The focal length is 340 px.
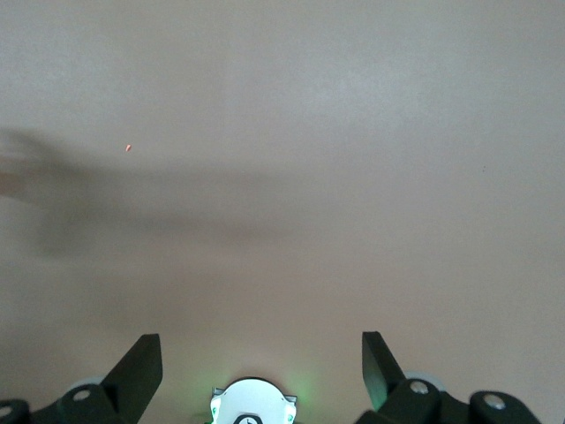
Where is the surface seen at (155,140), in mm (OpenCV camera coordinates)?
(-235, -134, 621)

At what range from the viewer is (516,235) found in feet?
2.08

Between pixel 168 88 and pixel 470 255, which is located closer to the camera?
pixel 168 88

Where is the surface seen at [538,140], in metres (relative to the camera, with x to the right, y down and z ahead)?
(0.444, -0.127, 0.591)

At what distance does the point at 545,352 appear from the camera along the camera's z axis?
0.69m

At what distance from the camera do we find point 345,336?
706 mm

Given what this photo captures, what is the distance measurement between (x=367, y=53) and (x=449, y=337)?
0.57 m

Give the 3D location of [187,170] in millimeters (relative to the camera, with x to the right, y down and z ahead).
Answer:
(-180, -79, 633)

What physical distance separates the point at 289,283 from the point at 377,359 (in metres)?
0.56

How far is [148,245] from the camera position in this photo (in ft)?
2.21

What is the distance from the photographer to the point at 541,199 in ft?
2.02

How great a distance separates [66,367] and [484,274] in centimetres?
91.0

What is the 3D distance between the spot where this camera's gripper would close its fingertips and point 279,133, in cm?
48.9

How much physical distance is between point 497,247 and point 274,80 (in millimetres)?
517

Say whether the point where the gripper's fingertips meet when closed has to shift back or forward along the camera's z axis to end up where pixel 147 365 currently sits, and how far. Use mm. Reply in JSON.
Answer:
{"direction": "back", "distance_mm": 28}

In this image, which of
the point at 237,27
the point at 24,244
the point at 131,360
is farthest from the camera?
the point at 24,244

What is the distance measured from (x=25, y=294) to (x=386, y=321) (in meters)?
0.76

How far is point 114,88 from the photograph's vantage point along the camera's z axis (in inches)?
23.68

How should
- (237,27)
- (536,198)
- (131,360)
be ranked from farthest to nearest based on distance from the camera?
(536,198), (237,27), (131,360)

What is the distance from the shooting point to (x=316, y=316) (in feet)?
2.29

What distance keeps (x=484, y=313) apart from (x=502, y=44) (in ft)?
1.62

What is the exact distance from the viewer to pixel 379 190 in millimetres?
627

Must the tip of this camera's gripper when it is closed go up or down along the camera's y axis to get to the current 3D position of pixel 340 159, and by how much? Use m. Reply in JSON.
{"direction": "up", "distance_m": 0.157}

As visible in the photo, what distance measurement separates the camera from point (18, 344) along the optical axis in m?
0.75

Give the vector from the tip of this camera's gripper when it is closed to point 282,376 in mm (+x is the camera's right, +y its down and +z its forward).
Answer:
(5, 295, 575)

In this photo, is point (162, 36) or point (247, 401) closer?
point (162, 36)

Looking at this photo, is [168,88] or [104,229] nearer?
[168,88]
